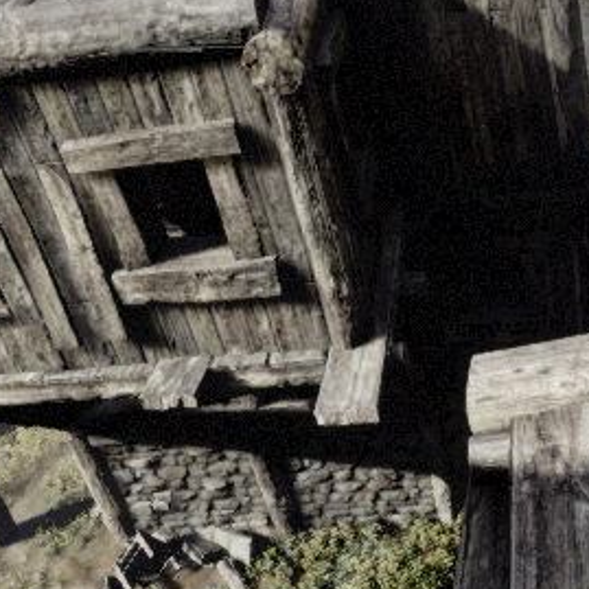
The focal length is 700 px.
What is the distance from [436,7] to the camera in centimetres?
641

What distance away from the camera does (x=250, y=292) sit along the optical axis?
19.0ft

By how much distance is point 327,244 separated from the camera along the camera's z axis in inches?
215

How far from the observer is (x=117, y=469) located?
11037 mm

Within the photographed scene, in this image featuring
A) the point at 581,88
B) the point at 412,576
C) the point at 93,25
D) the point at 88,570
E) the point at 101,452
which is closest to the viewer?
the point at 93,25

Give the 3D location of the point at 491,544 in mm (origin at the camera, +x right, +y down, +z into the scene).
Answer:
(883, 1083, 3150)

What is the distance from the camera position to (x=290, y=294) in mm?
5860

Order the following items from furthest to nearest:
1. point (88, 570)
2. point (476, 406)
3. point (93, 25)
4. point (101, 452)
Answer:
point (88, 570) → point (101, 452) → point (93, 25) → point (476, 406)

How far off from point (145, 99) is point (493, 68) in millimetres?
3481

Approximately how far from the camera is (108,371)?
6664 millimetres

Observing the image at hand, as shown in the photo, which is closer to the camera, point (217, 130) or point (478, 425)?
point (478, 425)

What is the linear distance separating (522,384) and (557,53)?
14.4ft

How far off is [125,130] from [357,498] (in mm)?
6923

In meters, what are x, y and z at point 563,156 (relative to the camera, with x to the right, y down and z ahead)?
(2.89, -1.48, 7.03)

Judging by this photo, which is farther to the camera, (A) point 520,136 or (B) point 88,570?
(B) point 88,570

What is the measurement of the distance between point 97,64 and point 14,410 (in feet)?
17.3

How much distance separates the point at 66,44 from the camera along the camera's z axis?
195 inches

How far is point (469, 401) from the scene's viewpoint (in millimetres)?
3447

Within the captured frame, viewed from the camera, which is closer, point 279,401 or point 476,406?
point 476,406

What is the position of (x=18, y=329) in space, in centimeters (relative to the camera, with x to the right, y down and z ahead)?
(-228, 24, 667)

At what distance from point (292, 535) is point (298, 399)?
2.62m

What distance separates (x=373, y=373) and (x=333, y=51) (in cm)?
268

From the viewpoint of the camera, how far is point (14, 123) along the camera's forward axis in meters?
5.48
